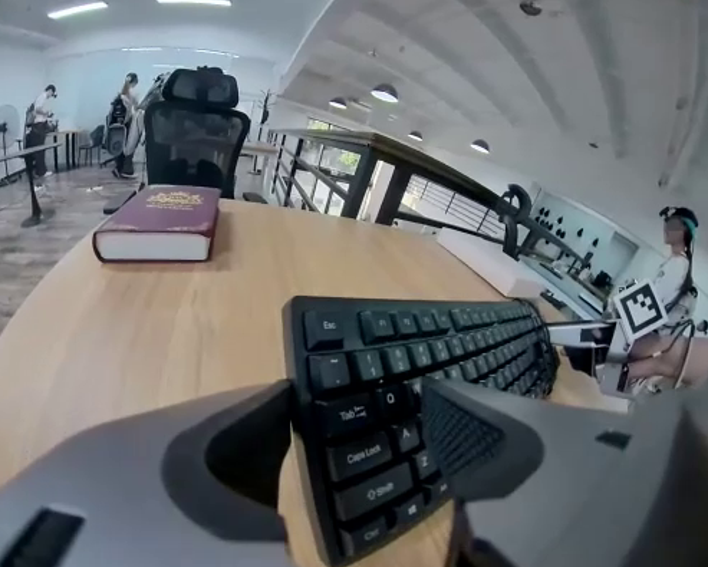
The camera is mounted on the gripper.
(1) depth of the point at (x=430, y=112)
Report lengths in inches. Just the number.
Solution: 212.9
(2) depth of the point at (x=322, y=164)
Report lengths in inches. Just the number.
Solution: 283.8
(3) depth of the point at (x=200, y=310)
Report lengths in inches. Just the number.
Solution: 7.9
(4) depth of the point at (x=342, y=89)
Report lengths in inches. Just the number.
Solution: 209.9
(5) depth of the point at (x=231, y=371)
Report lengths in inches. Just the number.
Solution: 6.5
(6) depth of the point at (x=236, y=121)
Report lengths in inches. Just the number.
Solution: 33.1
